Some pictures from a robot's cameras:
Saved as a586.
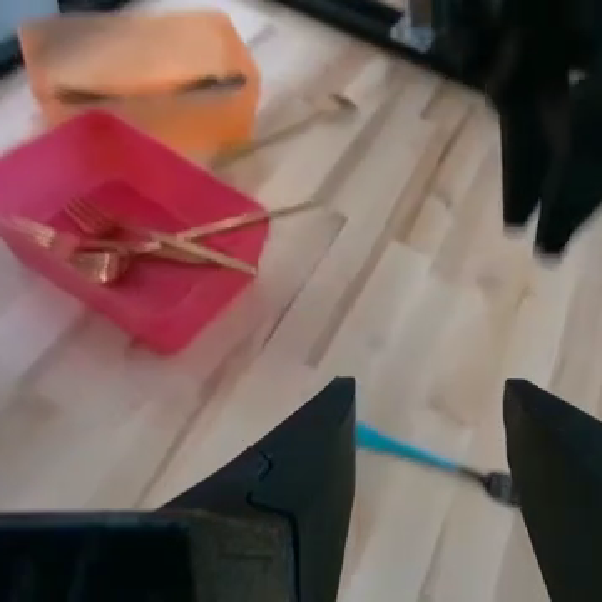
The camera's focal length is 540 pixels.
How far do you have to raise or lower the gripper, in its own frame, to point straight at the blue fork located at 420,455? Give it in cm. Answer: down: 18.4 centimetres
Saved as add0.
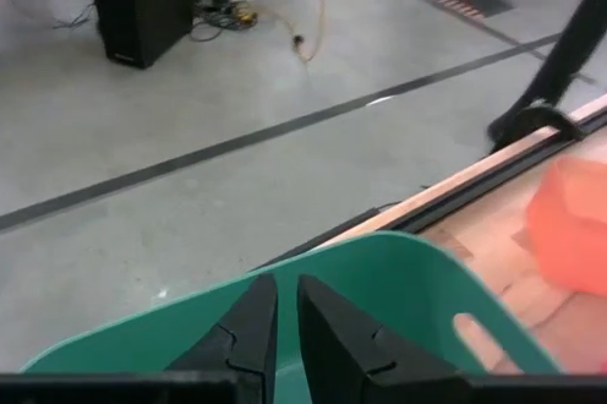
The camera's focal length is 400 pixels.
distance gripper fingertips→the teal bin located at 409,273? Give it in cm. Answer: approximately 18.7 centimetres
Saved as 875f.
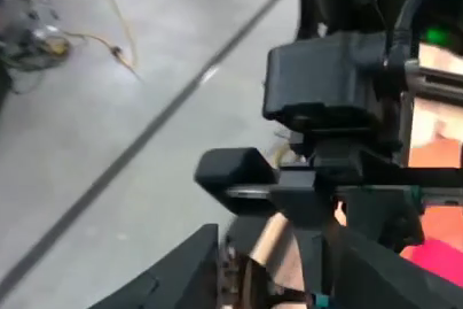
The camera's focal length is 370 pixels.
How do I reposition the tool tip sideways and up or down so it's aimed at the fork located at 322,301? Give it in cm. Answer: right: 3.0 centimetres, then down: 6.6 centimetres
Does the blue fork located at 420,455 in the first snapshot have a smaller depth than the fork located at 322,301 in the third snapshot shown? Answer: no
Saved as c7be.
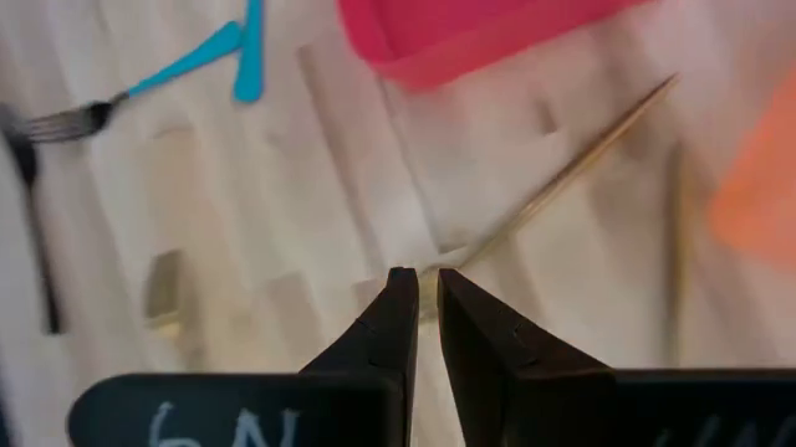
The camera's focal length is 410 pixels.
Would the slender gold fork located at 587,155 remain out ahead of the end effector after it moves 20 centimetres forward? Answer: no
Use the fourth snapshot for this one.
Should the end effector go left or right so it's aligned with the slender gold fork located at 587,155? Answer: right
